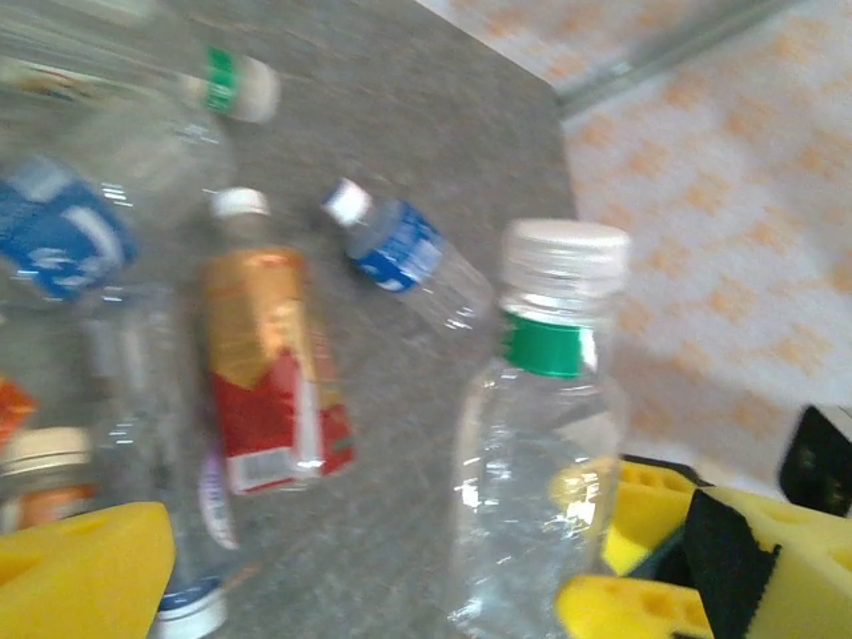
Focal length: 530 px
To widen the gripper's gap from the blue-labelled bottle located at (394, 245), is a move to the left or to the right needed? right
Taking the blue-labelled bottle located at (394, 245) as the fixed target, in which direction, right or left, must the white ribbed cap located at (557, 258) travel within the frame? left
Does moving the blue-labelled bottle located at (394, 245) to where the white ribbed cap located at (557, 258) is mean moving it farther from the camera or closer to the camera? closer
